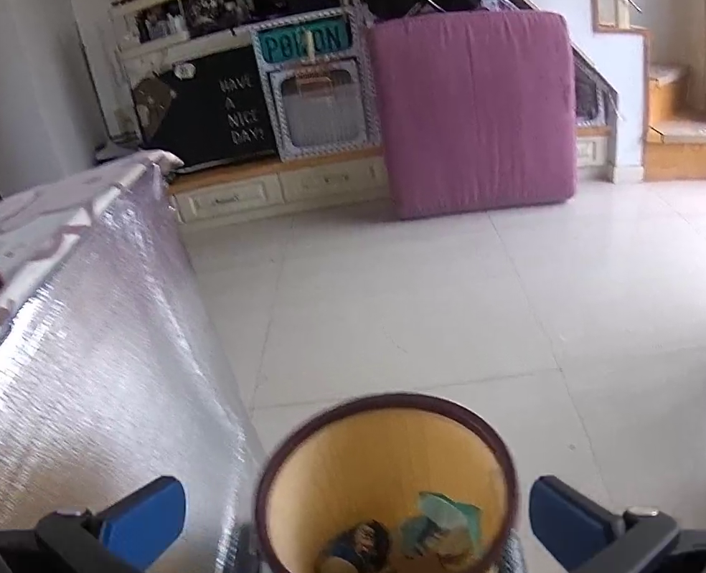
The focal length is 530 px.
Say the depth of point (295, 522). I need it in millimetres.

530 mm

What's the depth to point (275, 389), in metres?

1.386 m

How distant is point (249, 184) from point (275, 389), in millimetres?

1126 mm

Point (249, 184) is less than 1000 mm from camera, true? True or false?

false

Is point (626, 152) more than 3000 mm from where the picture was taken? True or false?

false

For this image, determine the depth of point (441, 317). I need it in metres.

1.524 m

